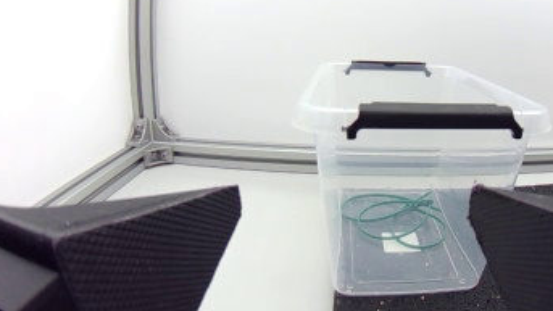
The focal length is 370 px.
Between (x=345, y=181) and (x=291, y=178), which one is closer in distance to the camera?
(x=345, y=181)

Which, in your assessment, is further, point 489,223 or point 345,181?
point 345,181

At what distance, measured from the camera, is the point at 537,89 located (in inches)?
20.90

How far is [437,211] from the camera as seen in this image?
0.258m

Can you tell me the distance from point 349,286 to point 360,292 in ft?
0.042

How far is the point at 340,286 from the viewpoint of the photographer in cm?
31.2

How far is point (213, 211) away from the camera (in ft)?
0.318

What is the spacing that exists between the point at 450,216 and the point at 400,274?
0.235 feet

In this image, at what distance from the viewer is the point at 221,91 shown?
0.658m

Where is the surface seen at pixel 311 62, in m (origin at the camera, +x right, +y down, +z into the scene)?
(0.059, -0.159, 0.605)

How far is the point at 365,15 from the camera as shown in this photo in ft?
1.831

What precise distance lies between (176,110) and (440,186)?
1.818 feet

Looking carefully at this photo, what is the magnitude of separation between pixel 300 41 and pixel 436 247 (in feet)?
1.416

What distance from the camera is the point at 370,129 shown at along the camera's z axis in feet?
0.735

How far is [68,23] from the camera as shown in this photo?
17.61 inches

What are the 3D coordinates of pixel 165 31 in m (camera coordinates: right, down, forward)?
(-0.219, -0.223, 0.644)
